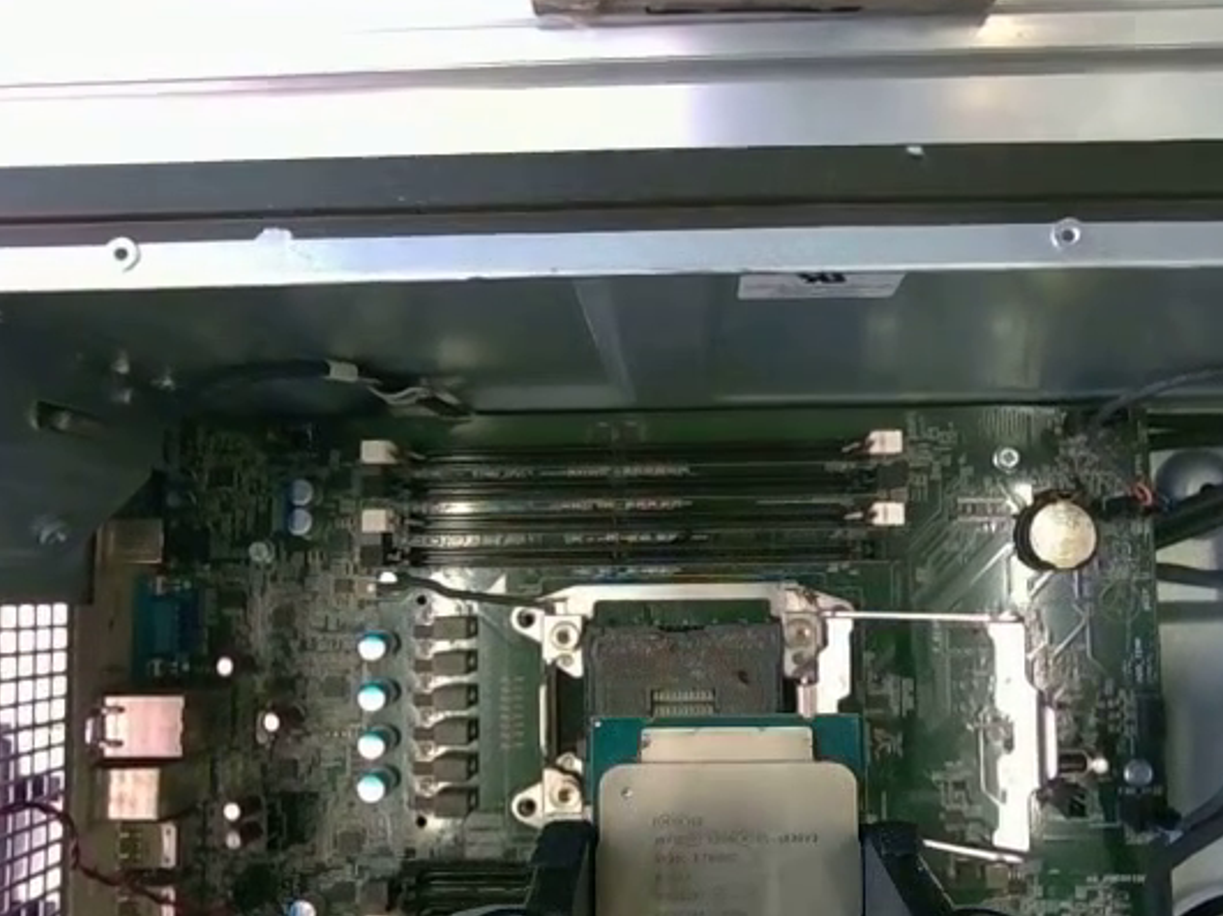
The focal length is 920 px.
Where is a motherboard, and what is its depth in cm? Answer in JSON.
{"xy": [393, 621], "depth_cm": 27.7}
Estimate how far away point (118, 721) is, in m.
0.248
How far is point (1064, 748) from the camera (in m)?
0.271
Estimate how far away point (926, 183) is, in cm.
13.1
